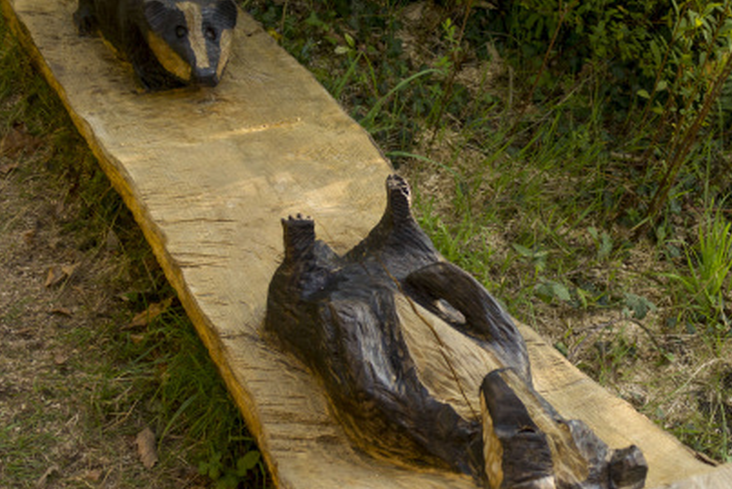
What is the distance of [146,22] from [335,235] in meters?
1.19

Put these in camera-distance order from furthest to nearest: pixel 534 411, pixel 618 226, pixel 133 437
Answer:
pixel 618 226, pixel 133 437, pixel 534 411

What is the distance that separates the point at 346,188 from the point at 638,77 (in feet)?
5.70

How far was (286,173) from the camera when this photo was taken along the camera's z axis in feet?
11.9

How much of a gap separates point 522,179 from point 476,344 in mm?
1691

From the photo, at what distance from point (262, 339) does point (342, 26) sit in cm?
226

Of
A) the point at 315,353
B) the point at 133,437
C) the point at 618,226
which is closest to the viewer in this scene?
the point at 315,353

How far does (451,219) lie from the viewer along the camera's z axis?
4.09 m

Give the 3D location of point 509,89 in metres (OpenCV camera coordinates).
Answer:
(0.65, -0.70, 4.61)

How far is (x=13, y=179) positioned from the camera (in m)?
4.32

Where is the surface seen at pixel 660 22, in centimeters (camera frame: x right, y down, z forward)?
(129, -97, 441)

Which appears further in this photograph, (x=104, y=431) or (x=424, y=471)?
(x=104, y=431)

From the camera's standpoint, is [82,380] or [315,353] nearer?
[315,353]

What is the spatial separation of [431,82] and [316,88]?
0.69 m

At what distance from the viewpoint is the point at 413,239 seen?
295 cm

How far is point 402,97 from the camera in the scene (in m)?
4.53

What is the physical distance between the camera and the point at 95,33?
4395 mm

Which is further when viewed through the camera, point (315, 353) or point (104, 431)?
point (104, 431)

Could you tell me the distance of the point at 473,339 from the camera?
8.74 ft

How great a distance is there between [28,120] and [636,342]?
2716 millimetres

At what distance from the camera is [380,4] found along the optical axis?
484 centimetres

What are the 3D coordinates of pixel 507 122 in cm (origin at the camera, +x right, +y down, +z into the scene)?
(62, -53, 446)

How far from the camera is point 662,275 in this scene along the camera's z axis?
3910mm
